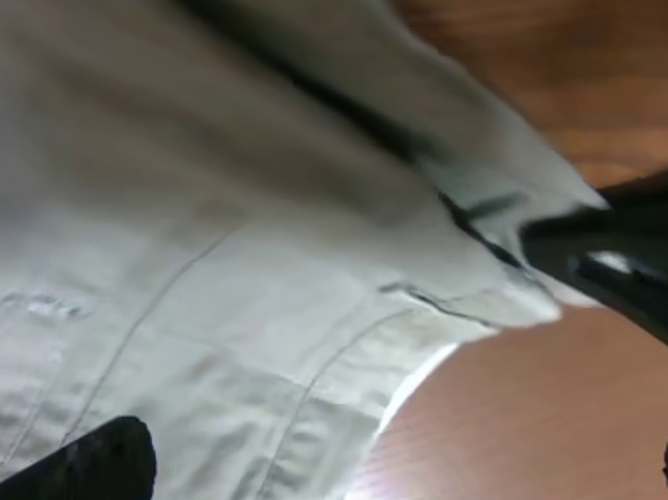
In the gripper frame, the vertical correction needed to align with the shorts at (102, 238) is 0.9 inches down.
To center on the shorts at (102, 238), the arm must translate left.
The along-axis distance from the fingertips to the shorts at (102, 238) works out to 4.9 inches.
